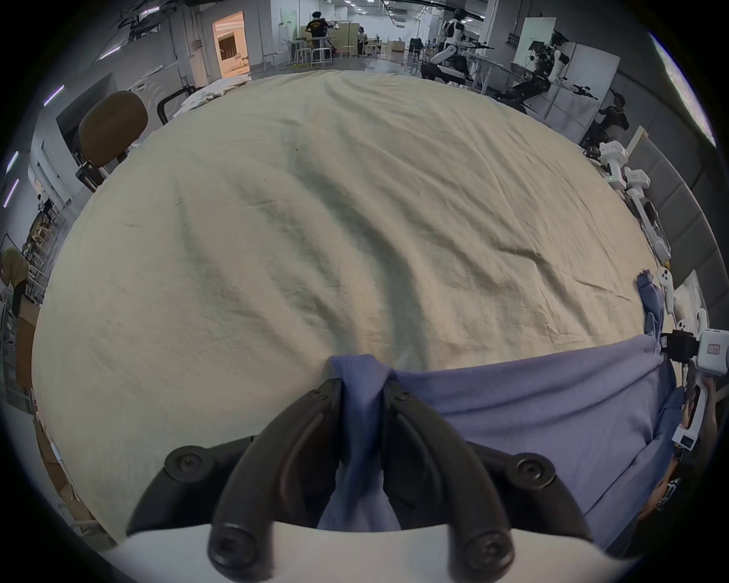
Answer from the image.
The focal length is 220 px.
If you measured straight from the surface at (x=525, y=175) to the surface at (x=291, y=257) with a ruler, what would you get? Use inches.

11.3

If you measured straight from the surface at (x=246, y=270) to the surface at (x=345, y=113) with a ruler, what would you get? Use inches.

10.2

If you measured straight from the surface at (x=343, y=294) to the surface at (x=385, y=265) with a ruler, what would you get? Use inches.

1.2

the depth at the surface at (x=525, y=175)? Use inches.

7.7

